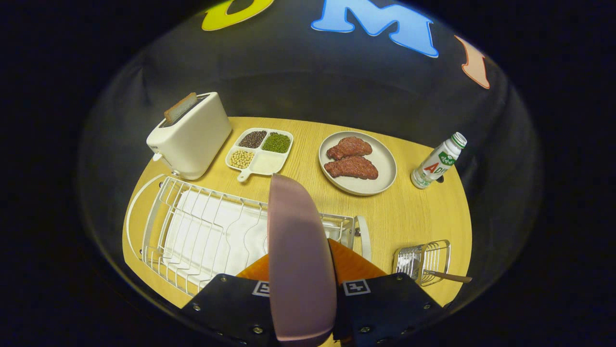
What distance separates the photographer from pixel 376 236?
0.903ft

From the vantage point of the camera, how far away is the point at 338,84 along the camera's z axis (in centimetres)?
36.4

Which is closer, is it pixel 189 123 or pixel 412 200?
pixel 189 123

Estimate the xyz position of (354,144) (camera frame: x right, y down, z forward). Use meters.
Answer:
(0.111, -0.108, 0.397)

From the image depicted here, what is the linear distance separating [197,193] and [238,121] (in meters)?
0.33

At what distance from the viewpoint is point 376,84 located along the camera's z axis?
1.125 ft

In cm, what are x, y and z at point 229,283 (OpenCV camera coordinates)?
(-4.6, 6.5, 5.9)

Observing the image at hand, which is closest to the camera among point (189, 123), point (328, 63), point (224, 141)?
point (189, 123)

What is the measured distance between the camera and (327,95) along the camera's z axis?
40.2cm

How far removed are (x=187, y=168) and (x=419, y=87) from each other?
0.67m

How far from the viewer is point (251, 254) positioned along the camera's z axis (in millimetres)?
238

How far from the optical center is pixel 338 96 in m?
0.40

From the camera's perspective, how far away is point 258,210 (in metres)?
0.29

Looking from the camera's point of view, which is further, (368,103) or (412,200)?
(368,103)

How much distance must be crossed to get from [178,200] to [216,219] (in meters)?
0.13

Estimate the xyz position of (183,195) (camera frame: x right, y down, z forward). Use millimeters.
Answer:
(-301, 43, 275)

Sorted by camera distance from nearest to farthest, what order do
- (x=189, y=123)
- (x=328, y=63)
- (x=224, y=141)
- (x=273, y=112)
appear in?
(x=189, y=123) → (x=328, y=63) → (x=224, y=141) → (x=273, y=112)

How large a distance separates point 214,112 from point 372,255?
51.0 centimetres

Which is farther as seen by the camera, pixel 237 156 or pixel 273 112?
pixel 273 112

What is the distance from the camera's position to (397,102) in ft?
1.24

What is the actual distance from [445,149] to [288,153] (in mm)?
366

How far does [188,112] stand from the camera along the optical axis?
9.21 inches

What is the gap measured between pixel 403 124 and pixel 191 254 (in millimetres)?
709
